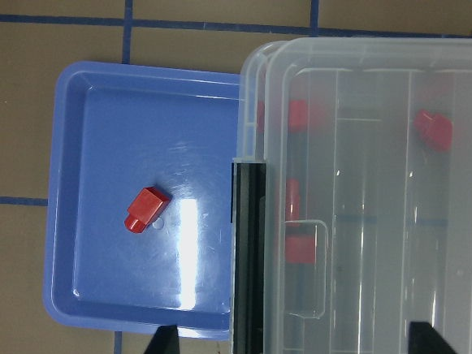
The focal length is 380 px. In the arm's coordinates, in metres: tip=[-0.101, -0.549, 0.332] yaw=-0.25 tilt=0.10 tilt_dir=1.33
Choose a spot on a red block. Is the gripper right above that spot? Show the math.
Red block: at (147, 208)
Spot straight below the gripper: (274, 236)
Offset right in the image ~ -0.154 m
Offset up in the image ~ 0.041 m
Image right, in the arm's axes = (cos(yaw), sin(yaw)) = (cos(-0.25), sin(-0.25)) = (0.969, -0.247)
Image up, in the arm's axes = (-sin(yaw), cos(yaw)) = (0.247, 0.969)
Move = offset right * image right + offset up * image up = -0.154 * (0.969, -0.247) + 0.041 * (0.247, 0.969) = (-0.139, 0.078) m
New position = tip + move = (-0.101, -0.549) + (-0.139, 0.078) = (-0.240, -0.471) m
Length of the move = sqrt((-0.139)**2 + 0.078**2) = 0.159 m
Lined up (within 0.02 m)? 0.159 >= 0.02, so no
